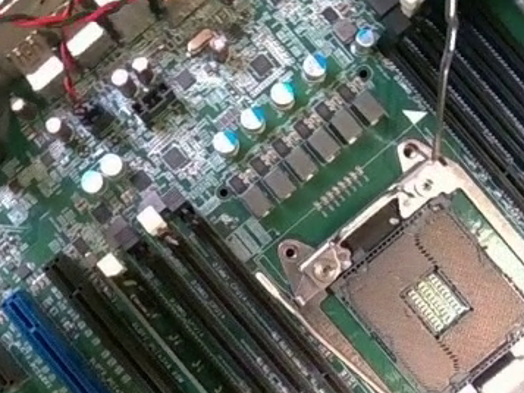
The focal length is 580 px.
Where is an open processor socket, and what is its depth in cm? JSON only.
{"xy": [446, 308], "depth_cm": 20.7}
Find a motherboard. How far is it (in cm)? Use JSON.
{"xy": [253, 169], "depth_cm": 21.1}
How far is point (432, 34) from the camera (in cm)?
20.3
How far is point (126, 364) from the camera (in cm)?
20.3
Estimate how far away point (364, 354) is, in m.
0.208
